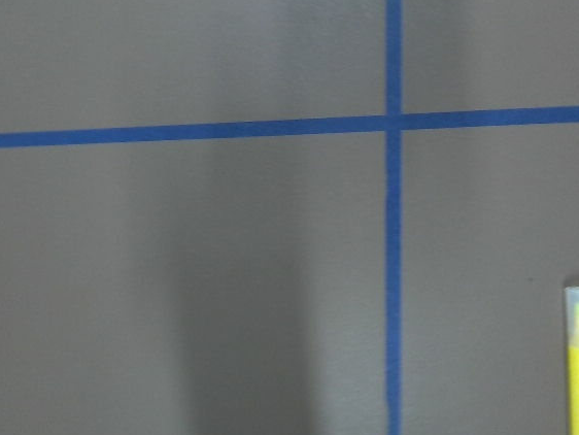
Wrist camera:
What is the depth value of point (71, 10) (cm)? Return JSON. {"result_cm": 32.2}
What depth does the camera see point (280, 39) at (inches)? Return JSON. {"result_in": 12.1}
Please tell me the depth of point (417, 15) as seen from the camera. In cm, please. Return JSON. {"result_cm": 29.7}
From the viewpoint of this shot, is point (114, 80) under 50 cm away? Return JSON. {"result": true}
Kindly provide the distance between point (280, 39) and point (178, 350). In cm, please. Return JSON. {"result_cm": 22.0}
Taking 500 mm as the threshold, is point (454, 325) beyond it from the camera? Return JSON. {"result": false}
